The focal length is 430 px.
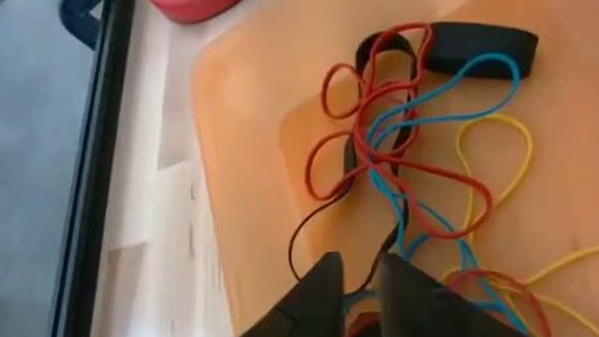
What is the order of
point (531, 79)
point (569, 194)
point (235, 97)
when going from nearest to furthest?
point (569, 194), point (531, 79), point (235, 97)

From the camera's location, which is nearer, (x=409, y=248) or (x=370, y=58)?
(x=409, y=248)

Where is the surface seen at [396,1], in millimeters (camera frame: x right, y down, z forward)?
(59, -101, 262)

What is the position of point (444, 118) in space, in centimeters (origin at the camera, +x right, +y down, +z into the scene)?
(7.3, -2.5, 21.0)

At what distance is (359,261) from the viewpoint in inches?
8.37

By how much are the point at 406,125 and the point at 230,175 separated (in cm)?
12.7

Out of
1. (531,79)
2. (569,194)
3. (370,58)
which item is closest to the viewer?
(569,194)

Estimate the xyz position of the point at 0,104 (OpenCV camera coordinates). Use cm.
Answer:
(-177.4, -37.7, 263.2)

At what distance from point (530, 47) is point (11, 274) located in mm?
2347

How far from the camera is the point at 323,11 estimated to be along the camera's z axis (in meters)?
0.291

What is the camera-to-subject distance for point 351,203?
0.226m

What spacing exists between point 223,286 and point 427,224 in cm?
13.0

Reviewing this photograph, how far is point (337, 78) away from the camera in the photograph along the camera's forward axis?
0.834 ft

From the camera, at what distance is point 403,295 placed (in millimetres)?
80

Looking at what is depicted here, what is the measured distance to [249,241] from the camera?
25.5 cm

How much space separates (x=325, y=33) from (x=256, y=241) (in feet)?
0.463

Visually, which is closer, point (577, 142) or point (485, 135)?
point (577, 142)

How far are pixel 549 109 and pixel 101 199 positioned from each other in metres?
0.313

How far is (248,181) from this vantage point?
0.272 m

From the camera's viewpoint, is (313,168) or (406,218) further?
(313,168)

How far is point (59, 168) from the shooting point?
2072 millimetres

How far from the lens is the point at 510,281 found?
0.560 ft

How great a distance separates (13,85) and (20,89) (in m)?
0.099
